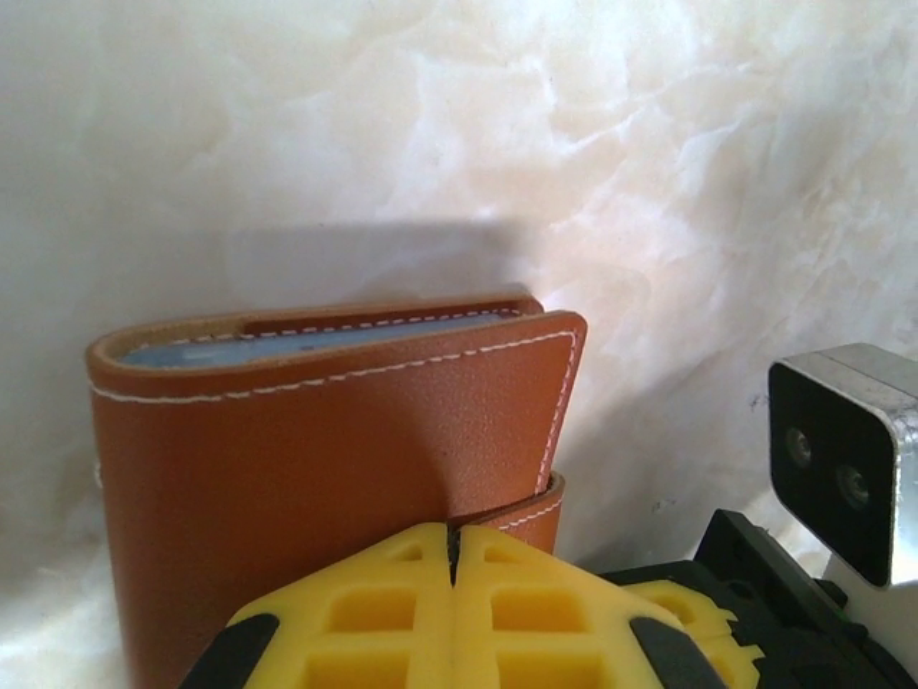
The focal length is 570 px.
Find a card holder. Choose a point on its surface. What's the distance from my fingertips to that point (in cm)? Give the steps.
Where the fingertips would meet: pixel (454, 555), depth ≈ 9.4 cm
Card holder: pixel (260, 470), depth ≈ 7.3 cm
Forward = object depth - fingertip depth = 7.3 - 9.4 = -2.1 cm
Right of the fingertips ≈ -2.5 cm
Down from the fingertips ≈ -1.9 cm
Distance = sqrt(forward^2 + right^2 + down^2) = sqrt((-2.1)^2 + (-2.5)^2 + (-1.9)^2) = 3.8 cm
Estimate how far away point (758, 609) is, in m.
0.14
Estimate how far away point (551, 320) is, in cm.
9.5
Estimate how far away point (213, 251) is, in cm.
7.6
